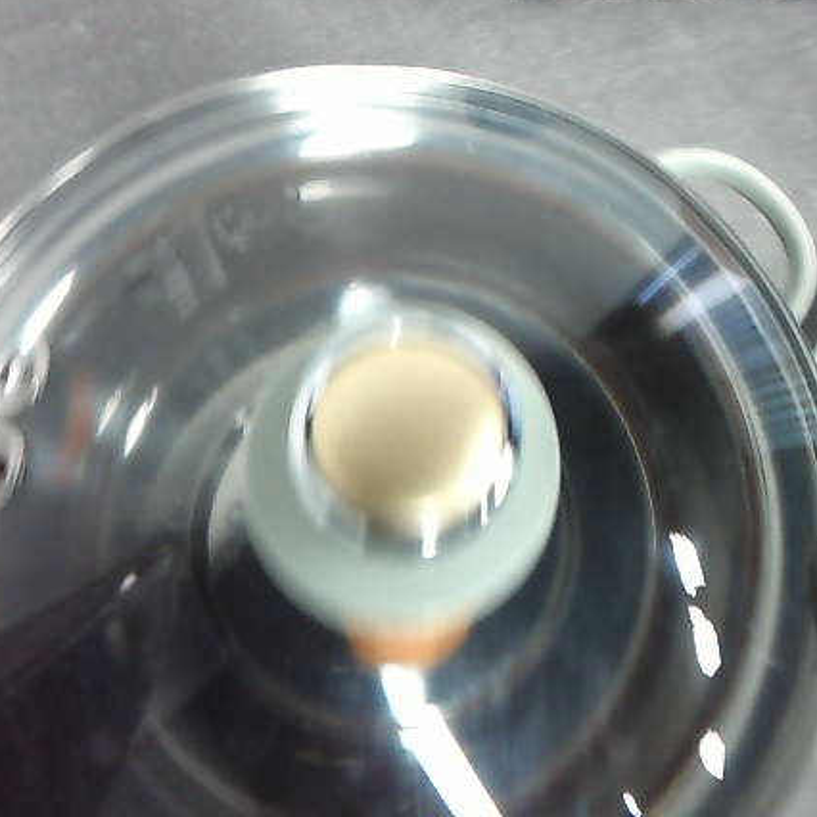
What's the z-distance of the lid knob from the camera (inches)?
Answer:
7 inches
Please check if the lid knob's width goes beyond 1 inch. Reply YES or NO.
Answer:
YES
